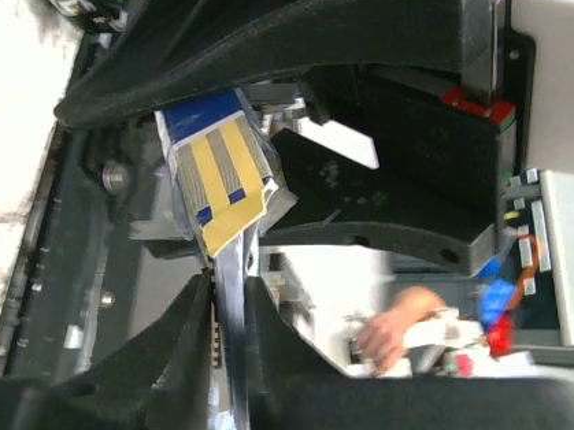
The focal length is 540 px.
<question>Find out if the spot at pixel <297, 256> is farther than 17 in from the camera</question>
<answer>yes</answer>
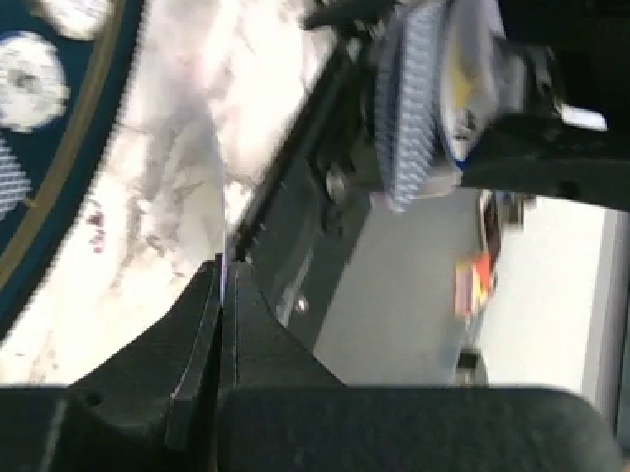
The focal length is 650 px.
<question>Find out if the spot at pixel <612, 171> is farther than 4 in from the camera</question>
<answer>yes</answer>
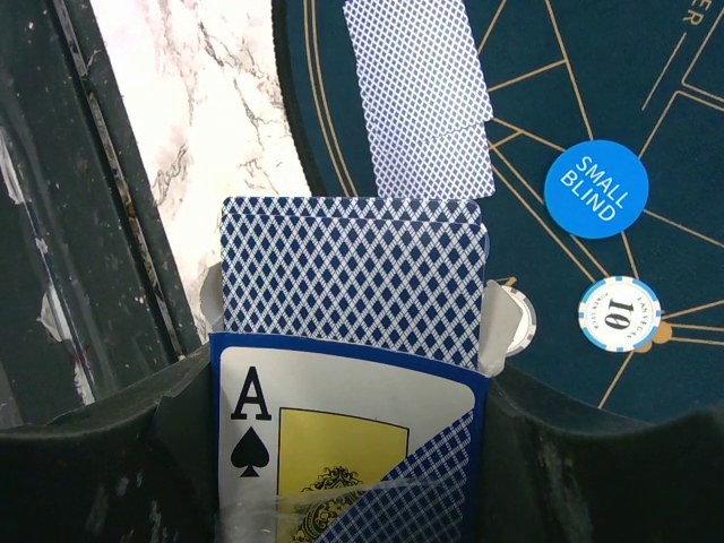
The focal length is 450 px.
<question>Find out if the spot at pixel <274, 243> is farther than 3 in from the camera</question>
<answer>yes</answer>
